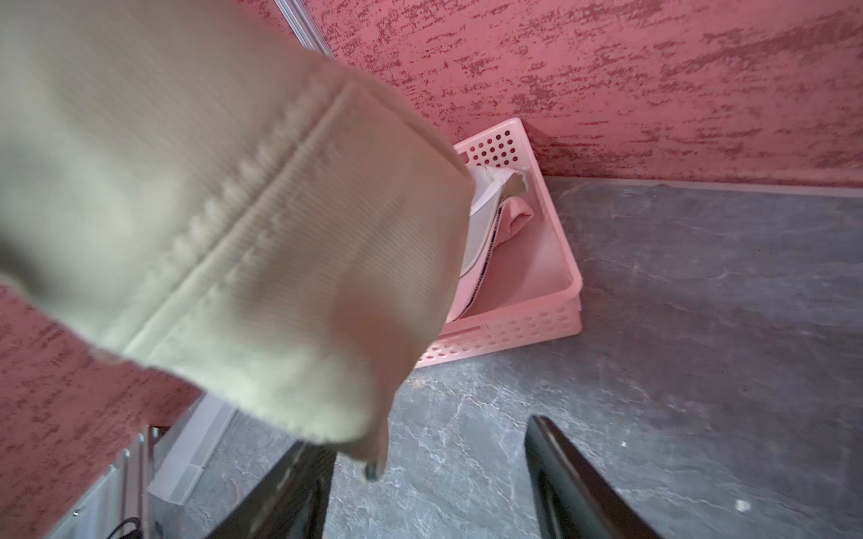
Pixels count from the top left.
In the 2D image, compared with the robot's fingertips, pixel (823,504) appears lower.
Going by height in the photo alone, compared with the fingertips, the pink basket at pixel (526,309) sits higher.
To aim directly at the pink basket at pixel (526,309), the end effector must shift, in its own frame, down.
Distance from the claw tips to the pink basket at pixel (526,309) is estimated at 7.5 inches.
